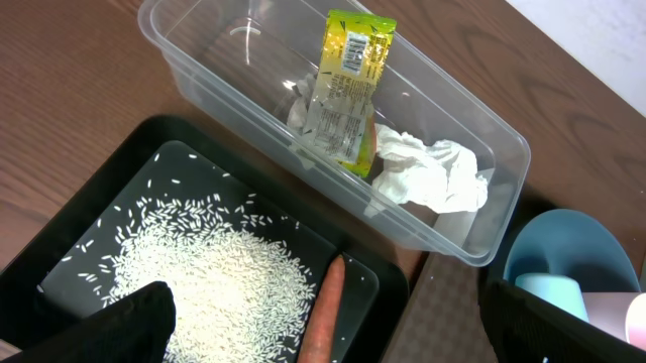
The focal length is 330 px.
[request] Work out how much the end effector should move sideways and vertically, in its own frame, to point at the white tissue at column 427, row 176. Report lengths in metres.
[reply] 0.095m to the right, then 0.058m down.
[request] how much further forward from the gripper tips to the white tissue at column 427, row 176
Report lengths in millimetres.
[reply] Approx. 205mm.
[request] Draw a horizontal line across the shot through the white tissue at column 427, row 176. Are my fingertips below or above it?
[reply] Below.
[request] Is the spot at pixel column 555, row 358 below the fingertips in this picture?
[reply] Yes.
